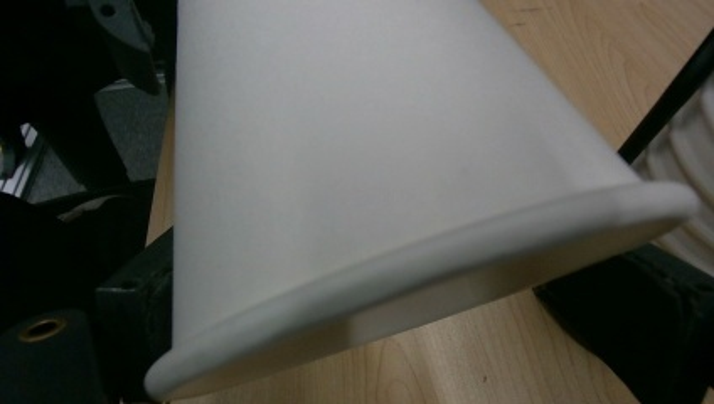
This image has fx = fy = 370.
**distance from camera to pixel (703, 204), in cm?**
11.1cm

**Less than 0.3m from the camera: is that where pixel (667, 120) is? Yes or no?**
yes

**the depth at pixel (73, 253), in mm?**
314mm

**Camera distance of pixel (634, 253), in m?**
0.064m

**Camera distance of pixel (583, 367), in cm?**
17.6cm

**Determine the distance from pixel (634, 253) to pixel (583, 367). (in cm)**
14.5cm

